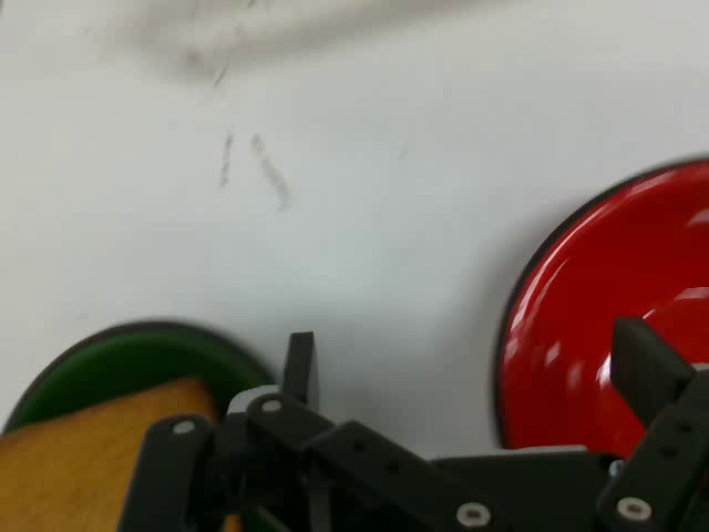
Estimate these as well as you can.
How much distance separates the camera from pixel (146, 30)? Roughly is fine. ~331 mm
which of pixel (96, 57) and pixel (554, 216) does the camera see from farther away pixel (96, 57)
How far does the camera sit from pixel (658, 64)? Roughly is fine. ~268 mm
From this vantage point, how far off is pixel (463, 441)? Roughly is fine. ~276 mm
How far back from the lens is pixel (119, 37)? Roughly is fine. ~335 mm
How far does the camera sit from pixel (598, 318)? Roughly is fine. ~255 mm
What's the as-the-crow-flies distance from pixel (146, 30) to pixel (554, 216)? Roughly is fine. ~214 mm
